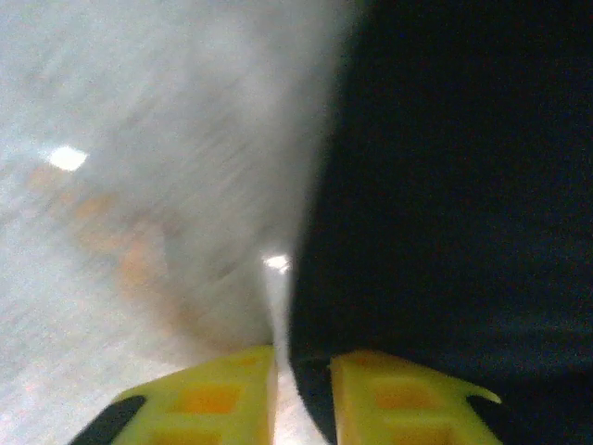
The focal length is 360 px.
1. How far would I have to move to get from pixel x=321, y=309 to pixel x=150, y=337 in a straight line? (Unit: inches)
Roughly 1.6 inches
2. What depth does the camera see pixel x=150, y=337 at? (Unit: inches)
Roughly 3.4 inches
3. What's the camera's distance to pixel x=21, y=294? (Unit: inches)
Roughly 3.0 inches
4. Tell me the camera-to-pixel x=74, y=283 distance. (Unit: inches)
Roughly 3.0 inches
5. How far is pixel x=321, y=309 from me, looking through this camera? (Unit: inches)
Roughly 3.2 inches
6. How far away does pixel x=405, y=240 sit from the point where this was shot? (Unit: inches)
Roughly 2.9 inches
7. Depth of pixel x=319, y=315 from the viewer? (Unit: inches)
Roughly 3.2 inches
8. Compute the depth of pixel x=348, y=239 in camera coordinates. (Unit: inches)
Roughly 2.9 inches
